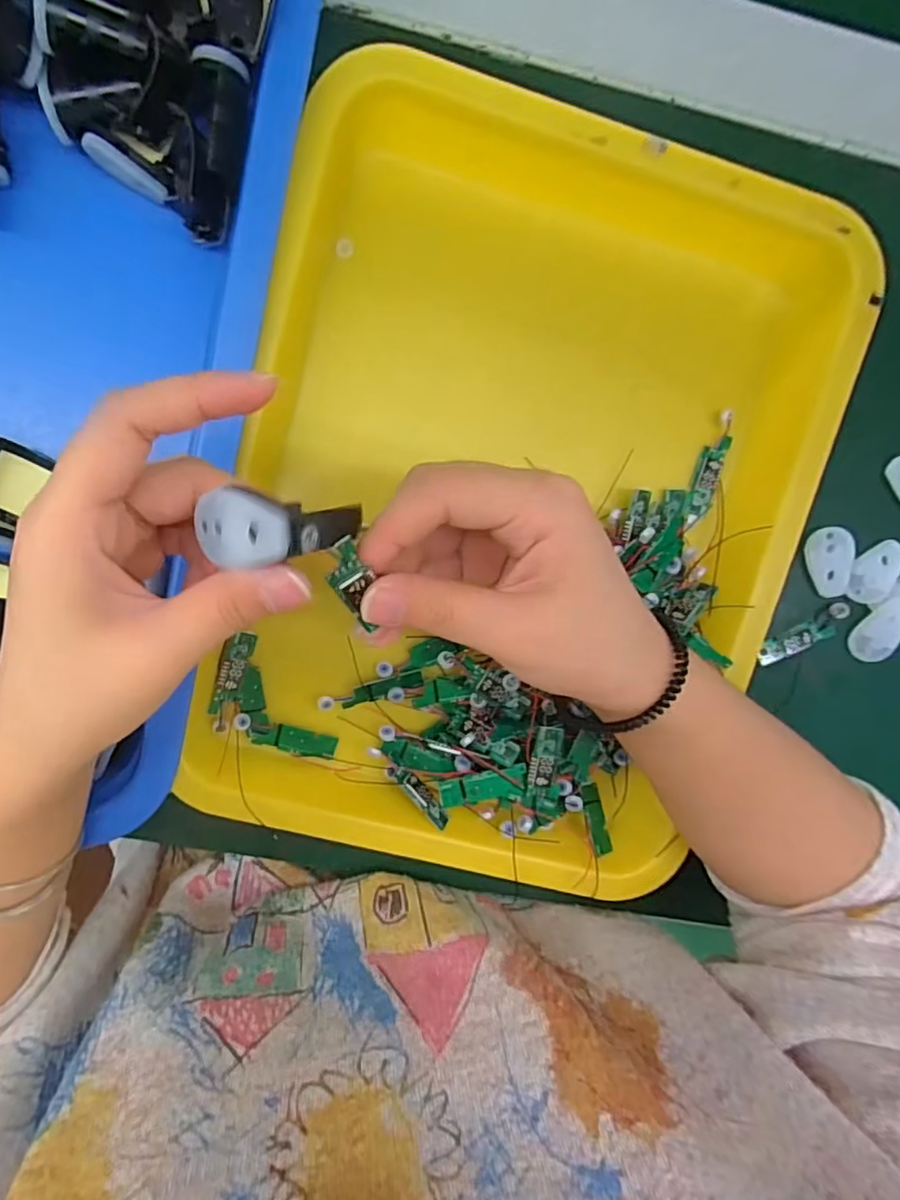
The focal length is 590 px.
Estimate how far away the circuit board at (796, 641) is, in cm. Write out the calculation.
Edge pixels: (757, 662), (834, 625)
Real size: about 4.5 cm
Apparent size = sqrt((834 - 757)^2 + (662 - 625)^2) = 85 px
Distance = focal length * real size / apparent size = 590 * 4.5 / 85 = 31.2 cm
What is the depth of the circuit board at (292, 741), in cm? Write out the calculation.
Edge pixels: (248, 729), (336, 750)
Real size: about 4.5 cm
Apparent size = sqrt((336 - 248)^2 + (750 - 729)^2) = 90 px
Distance = focal length * real size / apparent size = 590 * 4.5 / 90 = 29.5 cm
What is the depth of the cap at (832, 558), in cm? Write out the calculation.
Edge pixels: (830, 526), (830, 599)
Real size: about 3.8 cm
Apparent size = 599 - 526 = 73 px
Distance = focal length * real size / apparent size = 590 * 3.8 / 73 = 30.7 cm
